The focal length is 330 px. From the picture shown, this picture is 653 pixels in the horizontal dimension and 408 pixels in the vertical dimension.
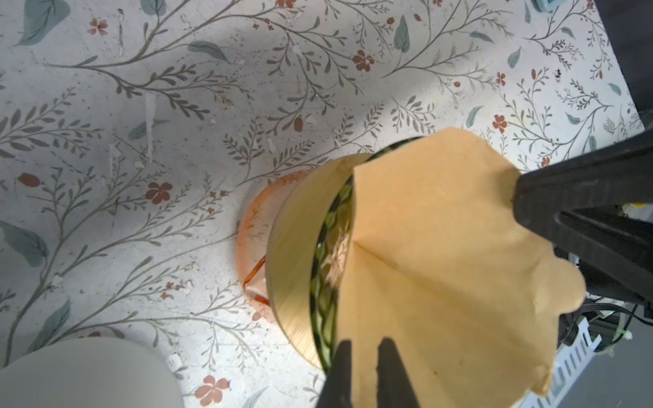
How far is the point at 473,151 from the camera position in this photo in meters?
0.114

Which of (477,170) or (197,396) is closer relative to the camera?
(477,170)

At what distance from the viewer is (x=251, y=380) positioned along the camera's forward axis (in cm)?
24.5

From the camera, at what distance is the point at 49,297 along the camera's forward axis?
8.28 inches

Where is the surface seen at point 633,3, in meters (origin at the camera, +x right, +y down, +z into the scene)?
(0.441, -0.267, 0.408)

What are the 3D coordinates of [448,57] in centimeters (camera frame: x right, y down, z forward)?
(12.1, -13.5, 30.7)

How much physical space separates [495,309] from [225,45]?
229mm

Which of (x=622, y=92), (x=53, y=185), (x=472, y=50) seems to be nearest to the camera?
(x=53, y=185)

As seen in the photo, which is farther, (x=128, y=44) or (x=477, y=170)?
(x=128, y=44)

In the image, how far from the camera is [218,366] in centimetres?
23.9

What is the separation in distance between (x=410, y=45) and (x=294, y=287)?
0.240m

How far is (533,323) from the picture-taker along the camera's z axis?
123 mm

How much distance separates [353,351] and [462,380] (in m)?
0.042

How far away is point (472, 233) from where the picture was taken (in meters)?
0.126

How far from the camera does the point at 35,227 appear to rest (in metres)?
0.208

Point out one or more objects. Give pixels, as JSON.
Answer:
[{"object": "dripper", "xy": [296, 253]}]

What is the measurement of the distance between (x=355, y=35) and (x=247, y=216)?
0.541 ft

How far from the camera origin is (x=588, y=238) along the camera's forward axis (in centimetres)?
10.6
